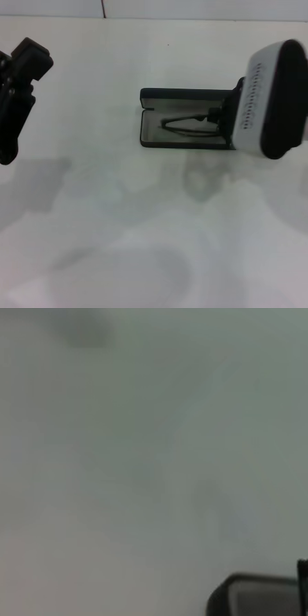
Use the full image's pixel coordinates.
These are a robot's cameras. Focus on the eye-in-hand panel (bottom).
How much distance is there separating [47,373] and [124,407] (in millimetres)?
33

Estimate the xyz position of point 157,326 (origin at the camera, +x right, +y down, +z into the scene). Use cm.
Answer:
(0.1, -6.0, 37.0)

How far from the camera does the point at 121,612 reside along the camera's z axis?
291mm

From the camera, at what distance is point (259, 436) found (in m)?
0.360

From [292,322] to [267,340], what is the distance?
0.025 metres

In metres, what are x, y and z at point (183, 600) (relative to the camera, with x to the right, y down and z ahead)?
(0.011, 0.050, 0.303)

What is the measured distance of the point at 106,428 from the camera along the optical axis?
1.079ft

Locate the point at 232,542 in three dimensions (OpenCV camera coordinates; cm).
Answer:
(3.1, 3.1, 32.4)

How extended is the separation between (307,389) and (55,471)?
0.139 meters

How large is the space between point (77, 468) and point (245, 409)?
8.9 cm

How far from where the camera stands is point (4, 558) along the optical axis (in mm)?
286

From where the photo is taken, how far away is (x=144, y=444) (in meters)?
0.332

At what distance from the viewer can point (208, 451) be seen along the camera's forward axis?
34.3cm

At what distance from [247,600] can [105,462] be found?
0.074m

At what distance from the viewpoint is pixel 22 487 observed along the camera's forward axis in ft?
0.990

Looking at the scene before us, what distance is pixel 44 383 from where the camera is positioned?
32.8cm

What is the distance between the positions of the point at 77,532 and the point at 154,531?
0.030 metres

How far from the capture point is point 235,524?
329 millimetres
